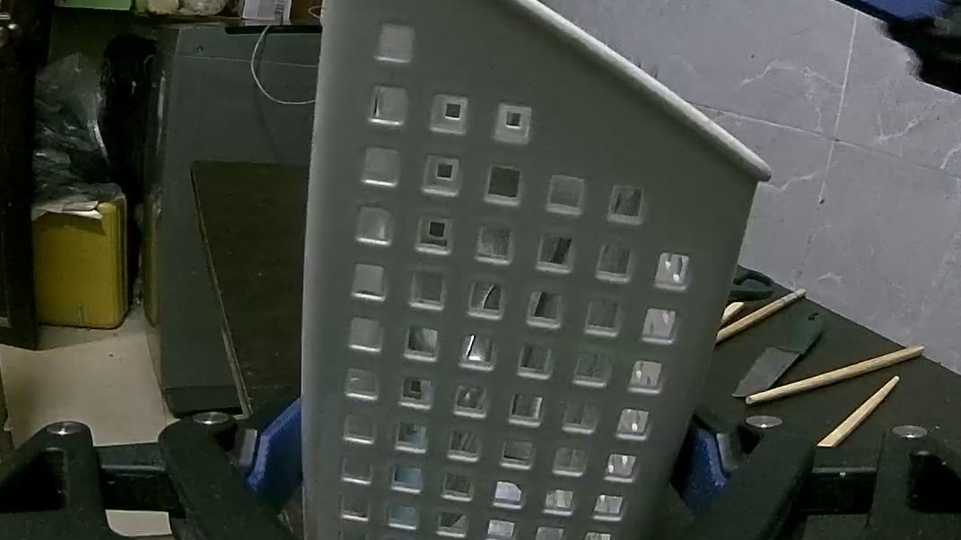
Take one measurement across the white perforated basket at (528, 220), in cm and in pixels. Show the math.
True span: about 7.2 cm
Opposite edges: (307, 231), (734, 262)
Apparent span = sqrt((734 - 307)^2 + (262 - 231)^2) = 428 px
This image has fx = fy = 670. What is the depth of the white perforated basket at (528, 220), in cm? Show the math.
Distance from the camera = focal length * true span / apparent span = 670 * 7.2 / 428 = 11.3 cm
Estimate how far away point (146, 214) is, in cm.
147.3
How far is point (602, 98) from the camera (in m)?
0.101
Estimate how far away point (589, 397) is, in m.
0.116
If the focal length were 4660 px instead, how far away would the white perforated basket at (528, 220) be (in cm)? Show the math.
Distance from the camera = focal length * true span / apparent span = 4660 * 7.2 / 428 = 78.4 cm
